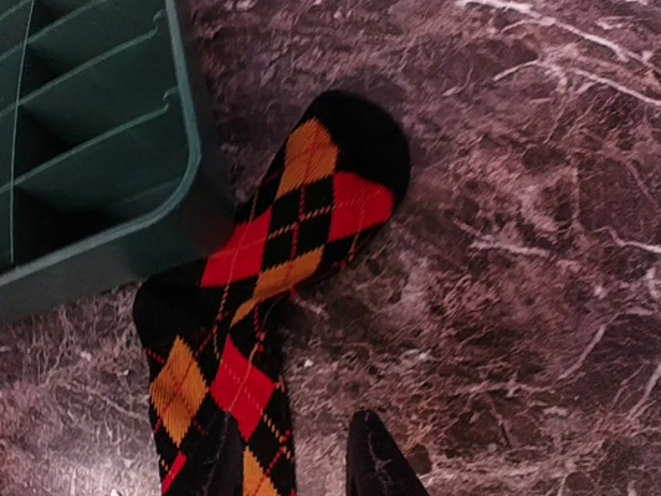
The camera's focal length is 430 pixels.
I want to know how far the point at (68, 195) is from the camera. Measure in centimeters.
21 centimeters, roughly.
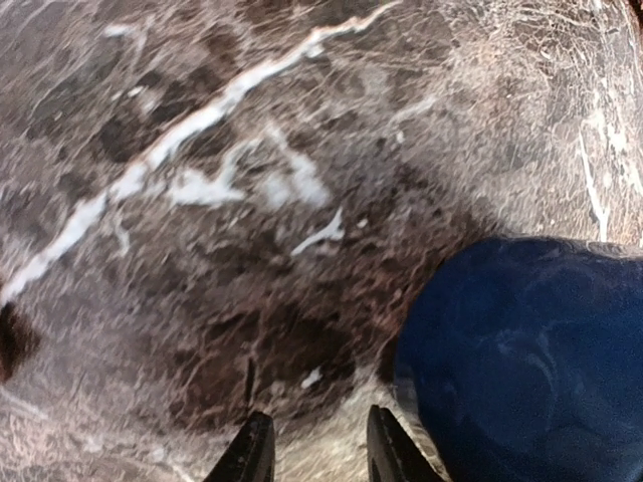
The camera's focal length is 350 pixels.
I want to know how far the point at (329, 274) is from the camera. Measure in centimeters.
10 centimeters, roughly.
